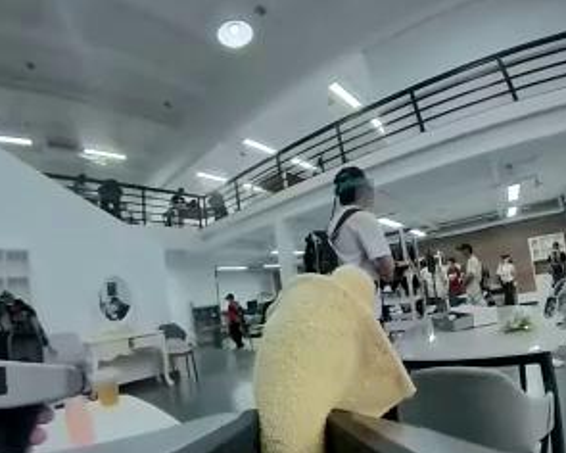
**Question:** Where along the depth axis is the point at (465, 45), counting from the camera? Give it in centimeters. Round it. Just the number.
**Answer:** 332

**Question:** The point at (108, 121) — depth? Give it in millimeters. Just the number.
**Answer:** 5584

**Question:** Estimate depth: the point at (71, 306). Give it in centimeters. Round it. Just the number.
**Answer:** 286

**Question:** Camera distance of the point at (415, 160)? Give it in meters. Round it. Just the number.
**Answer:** 3.44

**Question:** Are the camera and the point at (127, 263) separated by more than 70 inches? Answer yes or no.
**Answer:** yes

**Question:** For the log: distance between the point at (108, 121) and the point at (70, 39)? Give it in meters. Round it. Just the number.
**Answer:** 2.01

